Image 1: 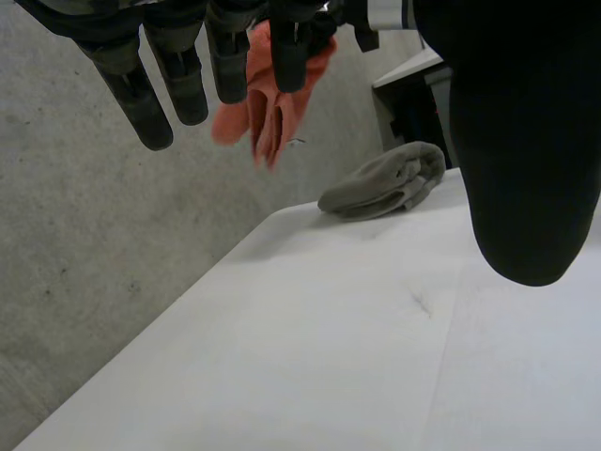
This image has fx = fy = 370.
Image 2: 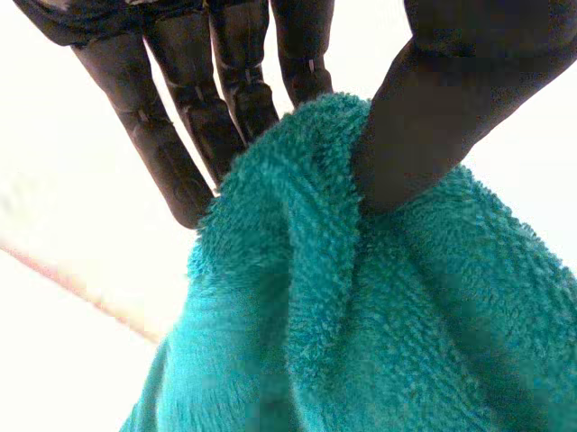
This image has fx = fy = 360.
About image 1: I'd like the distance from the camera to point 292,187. 109.9 centimeters.
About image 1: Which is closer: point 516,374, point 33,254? Point 516,374.
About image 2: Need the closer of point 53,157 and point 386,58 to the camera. Point 53,157.
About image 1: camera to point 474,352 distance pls 32.7 centimeters.
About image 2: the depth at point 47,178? 46.0 centimeters.
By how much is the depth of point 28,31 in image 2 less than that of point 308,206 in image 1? 47.8 centimeters.
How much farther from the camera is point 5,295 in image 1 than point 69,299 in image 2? 7.1 centimeters.
